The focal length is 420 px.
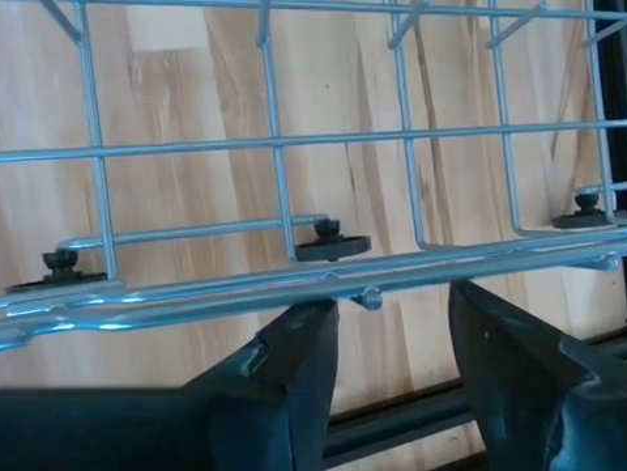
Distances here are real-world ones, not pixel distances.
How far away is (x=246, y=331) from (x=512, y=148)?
0.211m

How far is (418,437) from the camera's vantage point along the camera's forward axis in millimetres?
260

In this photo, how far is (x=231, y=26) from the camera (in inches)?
9.54

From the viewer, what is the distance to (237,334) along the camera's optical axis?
0.799 feet

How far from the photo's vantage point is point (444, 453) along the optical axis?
0.271m

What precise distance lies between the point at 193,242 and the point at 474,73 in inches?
8.17

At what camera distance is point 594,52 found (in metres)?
0.283

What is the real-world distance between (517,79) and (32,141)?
0.293m

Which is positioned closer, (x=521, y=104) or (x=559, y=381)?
(x=559, y=381)

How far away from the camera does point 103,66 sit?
0.756ft

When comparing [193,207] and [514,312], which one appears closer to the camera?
[514,312]

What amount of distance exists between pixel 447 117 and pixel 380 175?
0.061 meters

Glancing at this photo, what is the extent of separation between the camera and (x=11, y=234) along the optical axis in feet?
0.735

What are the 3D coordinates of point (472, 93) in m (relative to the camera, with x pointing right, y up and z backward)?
(0.105, 0.094, -0.273)

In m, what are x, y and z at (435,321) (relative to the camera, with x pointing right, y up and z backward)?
(0.079, -0.055, -0.270)

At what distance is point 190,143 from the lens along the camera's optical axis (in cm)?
22.5

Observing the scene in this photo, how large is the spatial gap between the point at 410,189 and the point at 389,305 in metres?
0.074

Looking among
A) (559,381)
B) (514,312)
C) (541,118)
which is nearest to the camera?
(559,381)

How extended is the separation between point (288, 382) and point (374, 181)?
211mm

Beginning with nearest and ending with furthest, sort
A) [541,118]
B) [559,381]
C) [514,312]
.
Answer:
[559,381] → [514,312] → [541,118]

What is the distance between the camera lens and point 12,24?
222 millimetres

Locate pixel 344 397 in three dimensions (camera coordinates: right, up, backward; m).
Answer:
(0.019, -0.098, -0.257)
